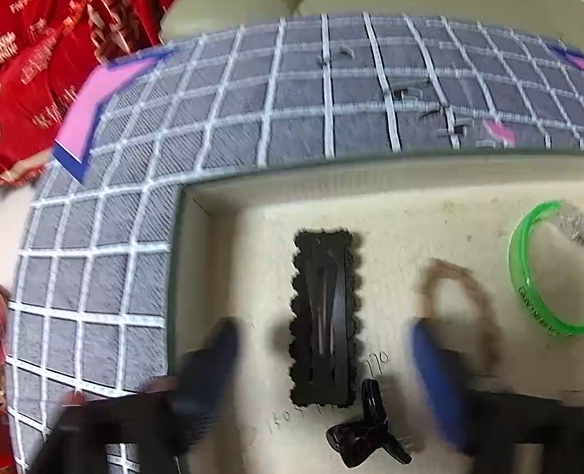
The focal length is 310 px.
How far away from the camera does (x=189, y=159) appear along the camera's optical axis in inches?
7.44

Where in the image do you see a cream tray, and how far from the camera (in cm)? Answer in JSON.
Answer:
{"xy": [448, 189], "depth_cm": 15.2}

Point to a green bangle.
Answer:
[563, 270]

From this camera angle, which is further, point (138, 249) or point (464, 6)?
point (464, 6)

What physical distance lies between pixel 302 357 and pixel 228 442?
57 millimetres

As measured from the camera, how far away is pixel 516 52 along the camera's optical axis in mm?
196

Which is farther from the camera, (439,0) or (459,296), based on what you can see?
(439,0)

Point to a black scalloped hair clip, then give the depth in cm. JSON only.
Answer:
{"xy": [322, 315], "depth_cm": 13.2}

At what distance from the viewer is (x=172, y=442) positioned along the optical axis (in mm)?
64

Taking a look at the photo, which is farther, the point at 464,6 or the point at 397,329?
the point at 464,6

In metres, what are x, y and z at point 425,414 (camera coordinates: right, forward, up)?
(0.057, 0.113, -0.079)

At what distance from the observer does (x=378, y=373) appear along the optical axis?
0.407ft

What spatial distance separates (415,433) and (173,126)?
0.24 metres

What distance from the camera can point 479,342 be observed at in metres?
0.12

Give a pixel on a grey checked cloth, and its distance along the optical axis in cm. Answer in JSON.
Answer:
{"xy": [219, 138], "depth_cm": 19.1}

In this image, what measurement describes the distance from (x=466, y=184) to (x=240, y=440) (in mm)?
174

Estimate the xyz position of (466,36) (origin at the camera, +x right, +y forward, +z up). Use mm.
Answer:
(153, 209, 185)

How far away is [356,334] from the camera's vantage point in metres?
0.13

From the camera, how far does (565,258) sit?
12.6 cm

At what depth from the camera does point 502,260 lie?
0.13 m

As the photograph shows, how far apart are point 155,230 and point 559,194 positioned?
0.25 metres
